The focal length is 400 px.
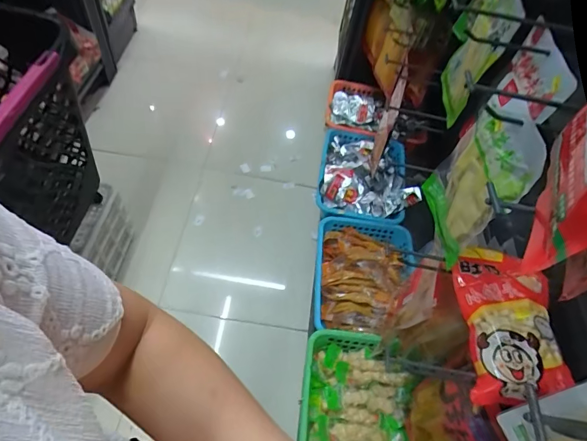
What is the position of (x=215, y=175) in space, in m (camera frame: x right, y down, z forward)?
(-0.299, -0.173, 1.535)

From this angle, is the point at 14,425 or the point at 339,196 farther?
the point at 339,196

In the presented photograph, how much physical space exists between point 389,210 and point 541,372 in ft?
2.432

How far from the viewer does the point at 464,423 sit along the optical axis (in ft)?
2.022

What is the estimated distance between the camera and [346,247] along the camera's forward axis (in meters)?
1.151

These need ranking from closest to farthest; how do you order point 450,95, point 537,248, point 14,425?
point 14,425 < point 537,248 < point 450,95

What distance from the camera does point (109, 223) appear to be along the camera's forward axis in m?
1.153

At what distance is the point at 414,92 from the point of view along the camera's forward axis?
4.187ft

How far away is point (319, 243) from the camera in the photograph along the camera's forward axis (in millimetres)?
1183

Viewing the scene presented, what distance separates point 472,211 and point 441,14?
2.316 feet

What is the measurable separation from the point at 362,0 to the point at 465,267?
97.2 centimetres

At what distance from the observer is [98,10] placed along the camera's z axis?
1.895 meters

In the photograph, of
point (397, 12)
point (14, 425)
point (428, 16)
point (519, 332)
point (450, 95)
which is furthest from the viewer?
point (397, 12)

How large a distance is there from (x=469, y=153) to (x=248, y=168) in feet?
3.564

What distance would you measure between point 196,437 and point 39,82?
772 millimetres

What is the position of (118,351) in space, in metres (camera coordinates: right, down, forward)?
(-0.126, 0.094, 0.284)

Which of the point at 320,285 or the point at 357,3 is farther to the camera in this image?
the point at 357,3

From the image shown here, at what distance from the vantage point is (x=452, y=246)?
619 mm

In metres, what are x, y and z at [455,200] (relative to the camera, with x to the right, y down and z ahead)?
(0.244, -0.031, 0.607)

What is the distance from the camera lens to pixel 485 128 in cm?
53.7

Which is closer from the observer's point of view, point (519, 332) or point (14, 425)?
point (14, 425)

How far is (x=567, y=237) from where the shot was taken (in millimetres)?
280

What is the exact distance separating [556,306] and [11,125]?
3.839 feet
